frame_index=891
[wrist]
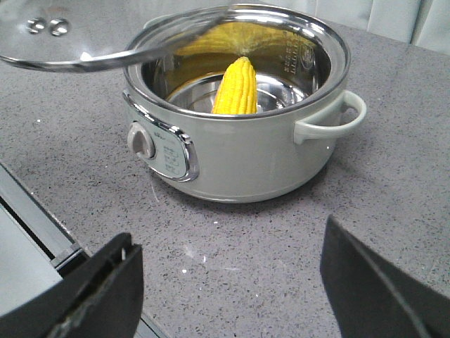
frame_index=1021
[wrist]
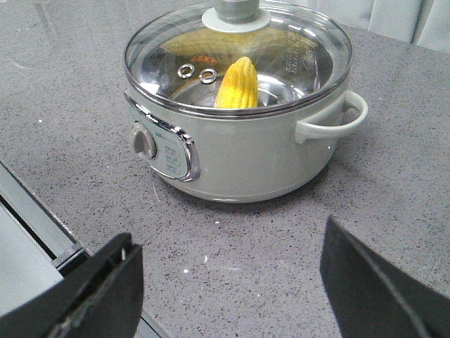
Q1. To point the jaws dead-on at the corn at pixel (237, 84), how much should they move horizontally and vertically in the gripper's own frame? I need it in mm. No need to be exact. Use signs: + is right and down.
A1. (12, -12)

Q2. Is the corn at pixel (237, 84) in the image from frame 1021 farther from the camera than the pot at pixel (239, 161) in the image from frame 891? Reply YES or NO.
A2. YES

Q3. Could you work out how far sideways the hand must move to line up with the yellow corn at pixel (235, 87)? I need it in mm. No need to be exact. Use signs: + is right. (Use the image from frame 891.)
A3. 9

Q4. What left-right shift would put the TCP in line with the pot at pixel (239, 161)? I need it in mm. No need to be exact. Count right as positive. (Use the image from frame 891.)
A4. 11

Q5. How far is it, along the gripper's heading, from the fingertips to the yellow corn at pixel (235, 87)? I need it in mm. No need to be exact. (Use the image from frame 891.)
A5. 310

